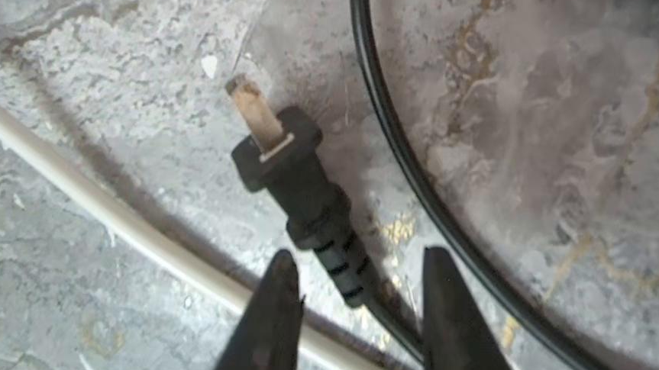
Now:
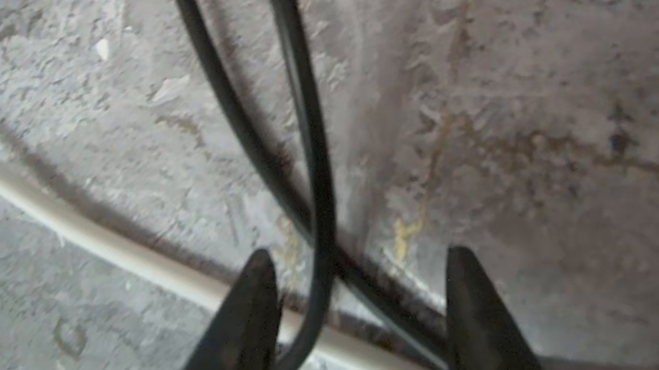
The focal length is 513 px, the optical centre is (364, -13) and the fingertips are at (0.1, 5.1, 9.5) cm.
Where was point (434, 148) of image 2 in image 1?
[564, 260]
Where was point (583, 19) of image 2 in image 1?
out of view
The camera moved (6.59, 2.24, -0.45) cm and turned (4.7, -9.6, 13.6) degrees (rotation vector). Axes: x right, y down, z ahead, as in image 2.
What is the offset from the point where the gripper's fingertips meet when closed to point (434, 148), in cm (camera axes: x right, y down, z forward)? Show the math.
In image 1: (564, 260)
Lens distortion: small
Without the rotation = (564, 260) rotated by (-4.7, 9.6, -13.6) degrees = (759, 272)
Disparity in x = 759 - 434 = 325 px
Pixels from centre = 759 - 364 = 395 px
Depth = (focal length × move right - pixels from centre × move ahead) / disparity = (513 × 6.59 - 395 × (-0.45)) / 325 = (3380.67 - (-177.75)) / 325 = 3558.42 / 325 = 10.9 cm
Right of the camera ≈ 1.5 cm
Down from the camera ≈ 3.2 cm
Offset = (right, down, depth) - fingertips = (1.5, 3.2, 10.9) - (0.1, 5.1, 9.5) = (1.4, -1.9, 1.4) cm
Would closing now pinch that exact spot? no
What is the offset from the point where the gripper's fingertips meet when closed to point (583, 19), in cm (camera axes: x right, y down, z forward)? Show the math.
In image 1: out of view, so can't triangulate
Estimated depth ≈ 9.9 cm
Right of the camera = (x - centre x) × depth / focal length = (583 - 364) × 9.9 / 513 = 4.2 cm
Down from the camera = (y - centre y) × depth / focal length = (19 - (-13)) × 9.9 / 513 = 0.6 cm
Offset = (right, down, depth) - fingertips = (4.2, 0.6, 9.9) - (0.1, 5.1, 9.5) = (4.1, -4.5, 0.4) cm
Would closing now pinch that exact spot? no
